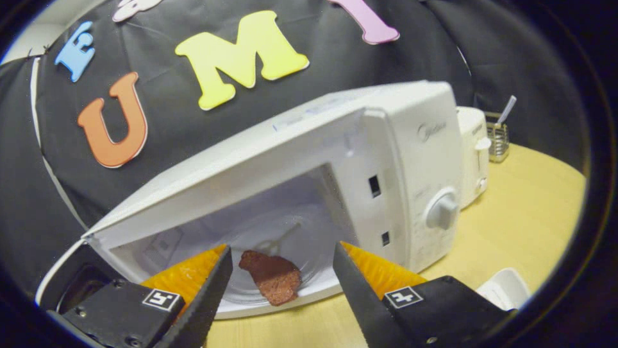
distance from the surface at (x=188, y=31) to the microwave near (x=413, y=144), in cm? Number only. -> 72.8
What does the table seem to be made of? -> It seems to be made of light-coloured wood.
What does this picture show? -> A gripper is in front of an open white microwave that has a reddish-brown item inside, with colourful letters on a black backdrop behind it.
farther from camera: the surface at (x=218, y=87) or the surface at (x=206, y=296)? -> surface at (x=218, y=87)
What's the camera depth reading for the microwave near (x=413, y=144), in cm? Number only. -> 13.3
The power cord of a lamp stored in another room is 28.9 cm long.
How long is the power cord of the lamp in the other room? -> 28.9 cm
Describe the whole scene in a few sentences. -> A white microwave stands open on a light wooden table, with a reddish-brown item inside it. Two gripper fingers with orange inner surfaces reach in from the bottom of the view. Behind the table is a black cloth backdrop with large colourful letters on it.
